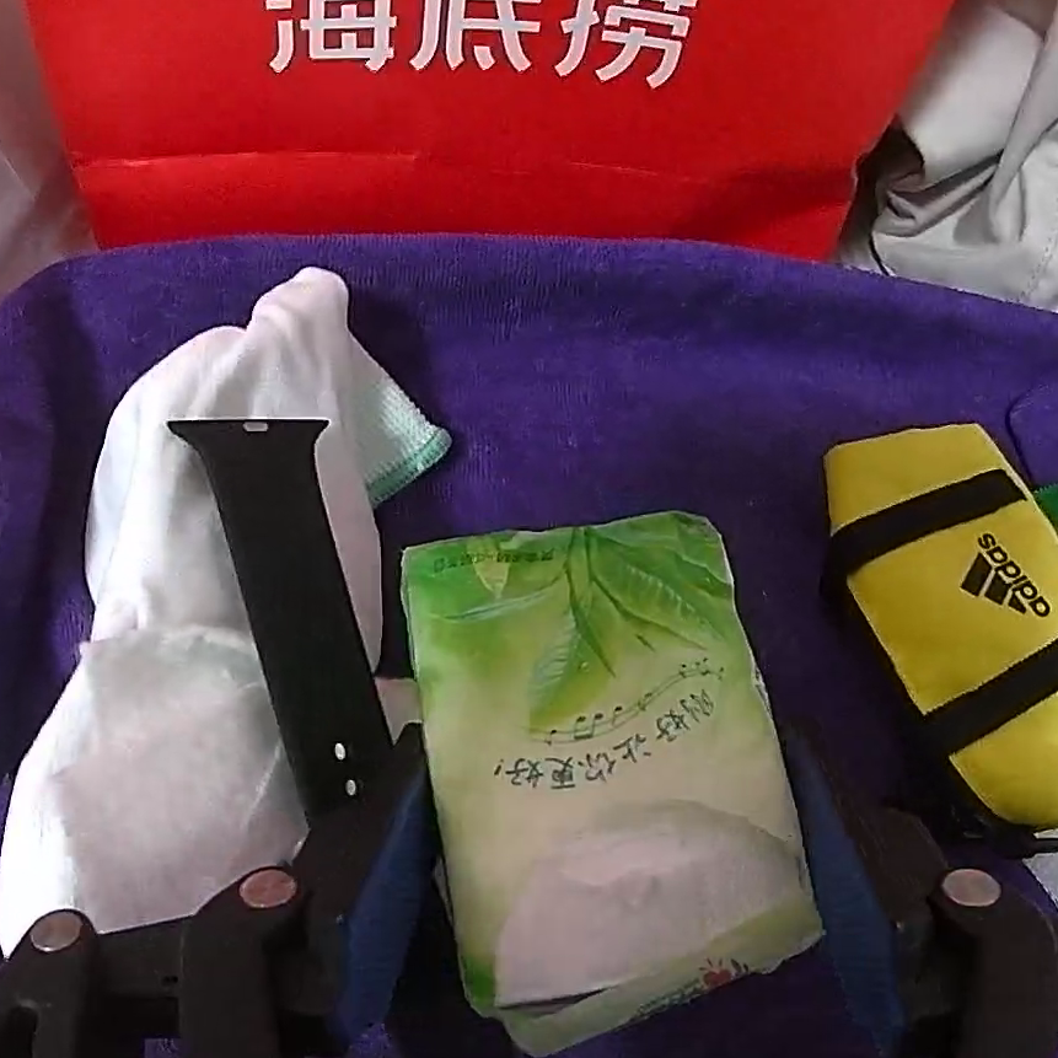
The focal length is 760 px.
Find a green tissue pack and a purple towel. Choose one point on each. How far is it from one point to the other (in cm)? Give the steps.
Green tissue pack: at (607, 742), depth ≈ 10.4 cm
Purple towel: at (630, 360), depth ≈ 20.3 cm
Gap across the image ≈ 7.9 cm
Depth gap = 20.3 - 10.4 = 9.9 cm
Distance = sqrt(gap across the image^2 + depth gap^2) = sqrt(7.9^2 + 9.9^2) = 12.7 cm
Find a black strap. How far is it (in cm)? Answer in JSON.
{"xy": [288, 606], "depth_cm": 11.5}
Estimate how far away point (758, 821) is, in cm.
10.1
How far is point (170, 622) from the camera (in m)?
0.102
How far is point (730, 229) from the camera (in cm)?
19.7
